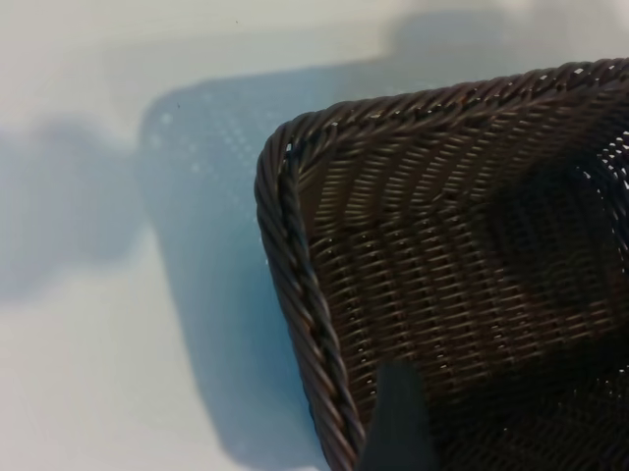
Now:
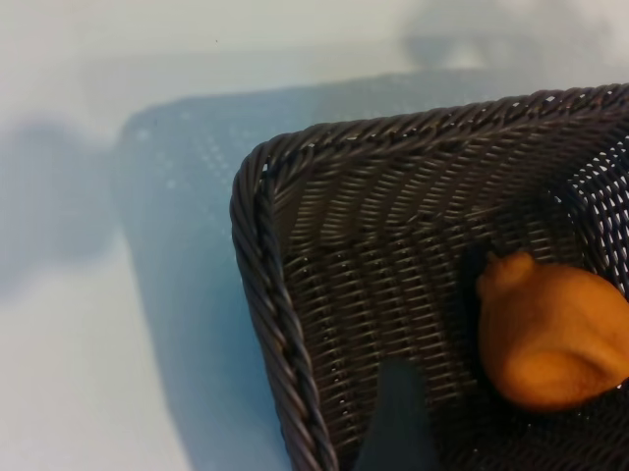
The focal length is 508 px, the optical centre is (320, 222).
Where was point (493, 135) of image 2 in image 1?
[521, 110]
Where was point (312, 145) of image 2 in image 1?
[335, 124]
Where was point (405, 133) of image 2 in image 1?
[430, 110]
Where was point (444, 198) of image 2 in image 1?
[470, 176]
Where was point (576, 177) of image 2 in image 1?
[606, 151]
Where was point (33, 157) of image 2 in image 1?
[60, 144]
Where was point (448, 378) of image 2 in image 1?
[477, 357]
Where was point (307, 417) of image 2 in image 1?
[336, 396]
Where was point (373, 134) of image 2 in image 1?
[398, 111]
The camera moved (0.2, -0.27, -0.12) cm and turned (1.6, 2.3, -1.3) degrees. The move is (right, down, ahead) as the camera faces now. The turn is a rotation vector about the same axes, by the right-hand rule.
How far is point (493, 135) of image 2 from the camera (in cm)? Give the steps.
In image 1: (521, 110)
Lens distortion: small
Corrected for the turn = (521, 110) rotated by (-1.6, -2.3, 1.3) degrees = (499, 131)
Parallax in x = 499 - 493 = 6 px, too small to triangulate
Estimated depth ≈ 28.0 cm
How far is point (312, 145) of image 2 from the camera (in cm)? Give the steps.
In image 1: (335, 124)
Lens distortion: small
Corrected for the turn = (335, 124) rotated by (-1.6, -2.3, 1.3) degrees = (317, 139)
Parallax in y = 139 - 145 = -6 px, too small to triangulate
Estimated depth ≈ 23.2 cm
